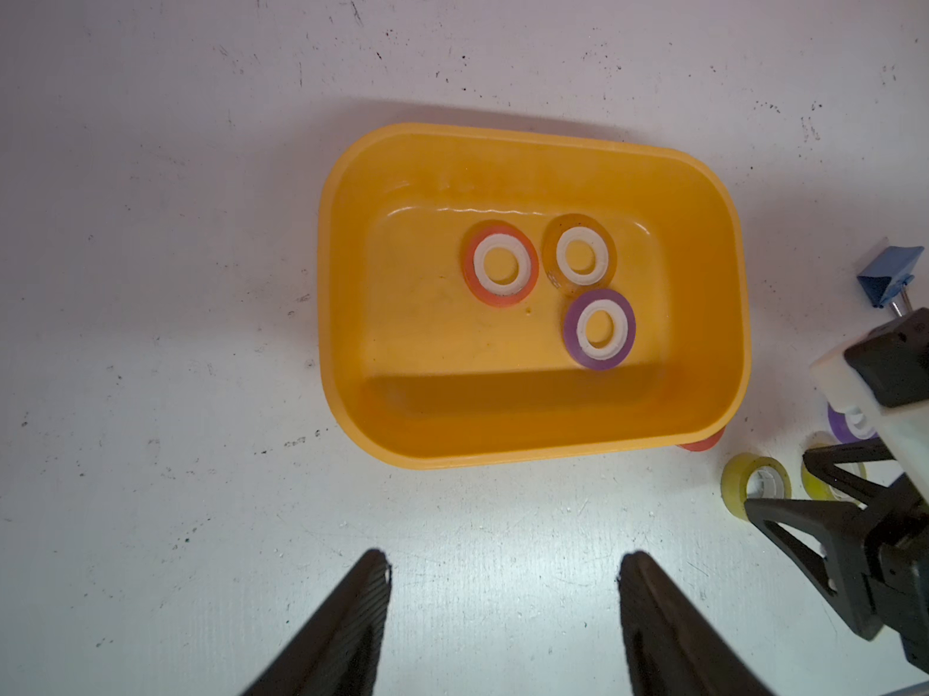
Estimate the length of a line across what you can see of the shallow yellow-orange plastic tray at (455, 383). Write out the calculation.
Real size ≈ 24.4 cm
Opposite edges: (318, 301), (744, 279)
Apparent size = sqrt((744 - 318)^2 + (301 - 279)^2) = 427 px
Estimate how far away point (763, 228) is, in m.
0.33
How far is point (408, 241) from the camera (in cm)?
26.3
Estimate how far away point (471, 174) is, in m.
0.24
